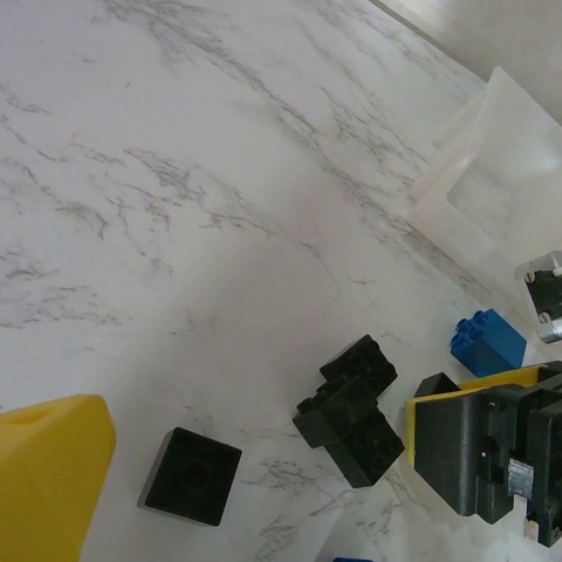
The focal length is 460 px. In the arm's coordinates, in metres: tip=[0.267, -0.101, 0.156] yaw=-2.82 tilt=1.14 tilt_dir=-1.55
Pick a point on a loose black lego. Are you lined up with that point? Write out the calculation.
Loose black lego: pixel (191, 474)
Going straight down, the gripper lands at: (179, 479)
Error right in the image ≈ 0.005 m
Error up in the image ≈ 0.003 m
Image right, in the arm's axes = (cos(yaw), sin(yaw)) = (cos(-2.82), sin(-2.82)) = (-0.949, -0.316)
Image up, in the arm's axes = (-sin(yaw), cos(yaw)) = (0.316, -0.949)
Move = error right * image right + error up * image up = 0.005 * (-0.949, -0.316) + 0.003 * (0.316, -0.949) = (-0.004, -0.004) m
Target = tip + move = (0.267, -0.101) + (-0.004, -0.004) = (0.263, -0.105) m
Distance to move = sqrt((-0.004)^2 + (-0.004)^2) = 0.006 m
Lined up (within 0.02 m)? 0.006 < 0.02, so yes
